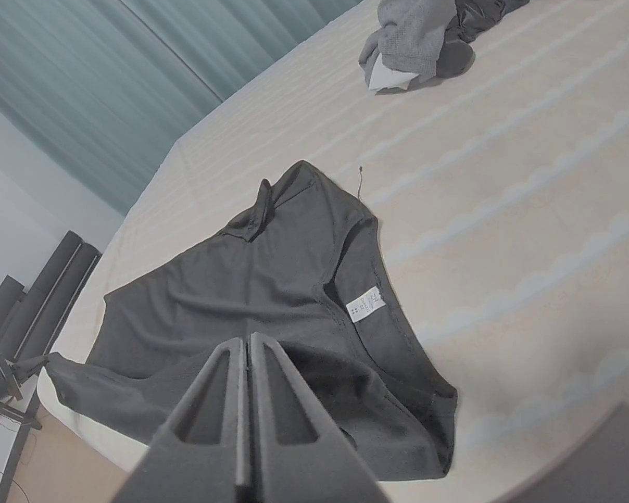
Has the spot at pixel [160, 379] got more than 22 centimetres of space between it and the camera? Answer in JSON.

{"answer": true}

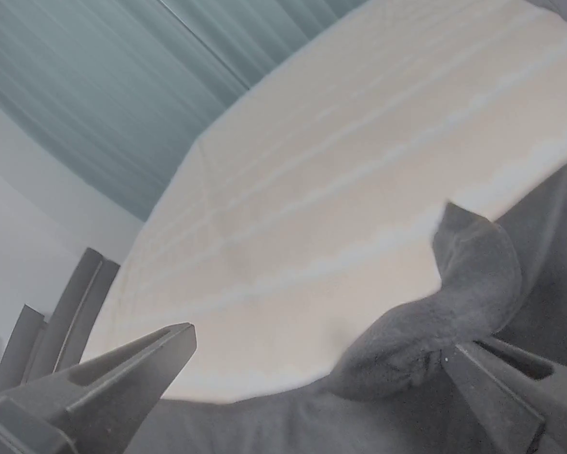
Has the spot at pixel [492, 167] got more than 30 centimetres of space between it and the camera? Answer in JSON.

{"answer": false}

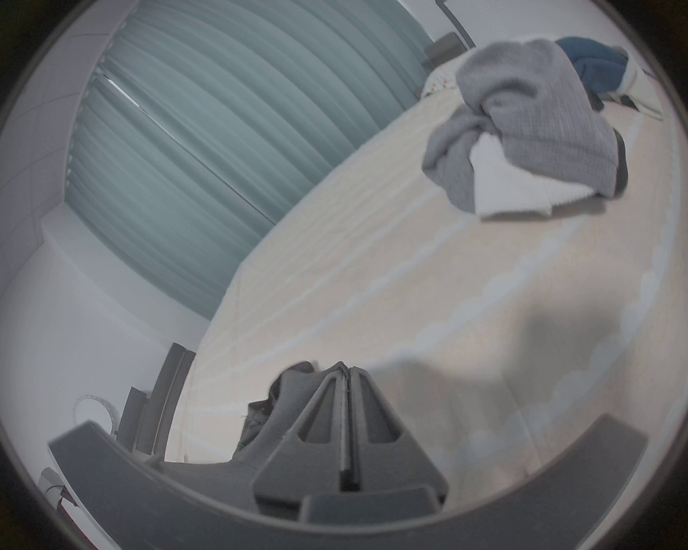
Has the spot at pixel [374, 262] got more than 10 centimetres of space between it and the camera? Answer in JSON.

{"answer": true}

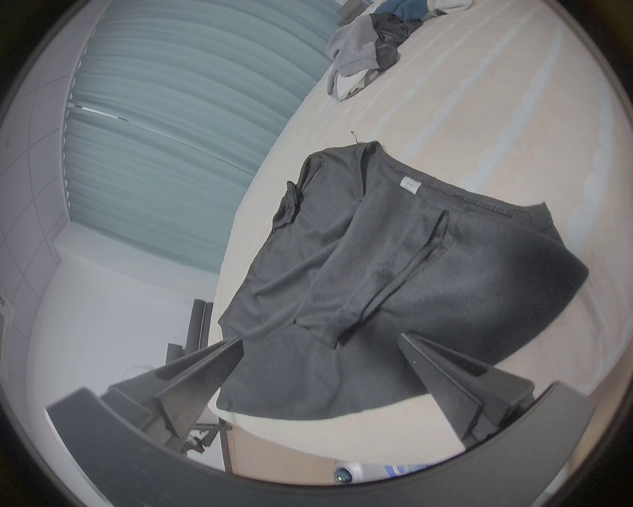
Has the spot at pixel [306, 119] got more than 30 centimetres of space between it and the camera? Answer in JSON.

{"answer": true}

